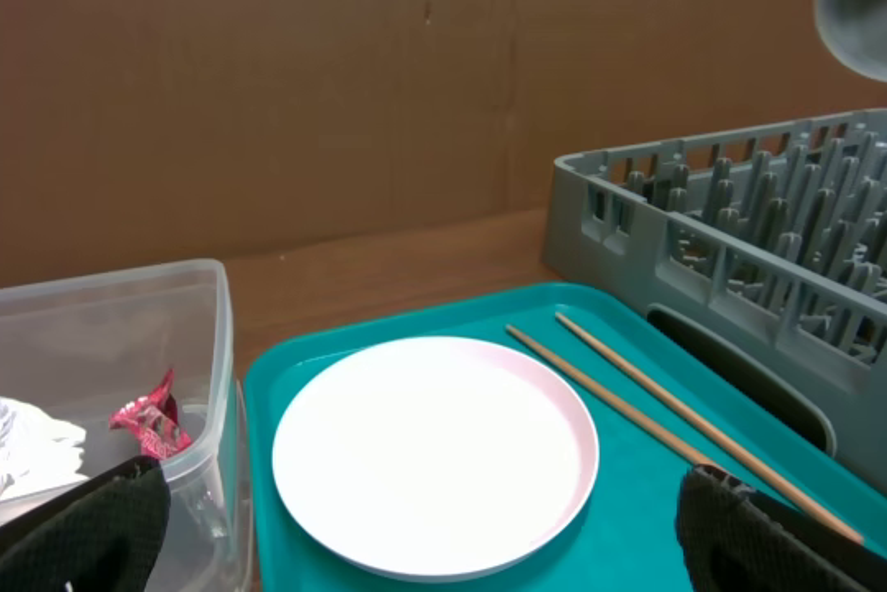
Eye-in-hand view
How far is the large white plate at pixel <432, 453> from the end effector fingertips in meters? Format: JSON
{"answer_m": 0.228}
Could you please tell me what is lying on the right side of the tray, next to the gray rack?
A pair of chopsticks
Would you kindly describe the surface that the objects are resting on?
They are resting on a brown surface with a brown backdrop behind it.
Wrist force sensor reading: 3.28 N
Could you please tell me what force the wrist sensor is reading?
3.28 N
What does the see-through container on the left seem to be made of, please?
Clear plastic
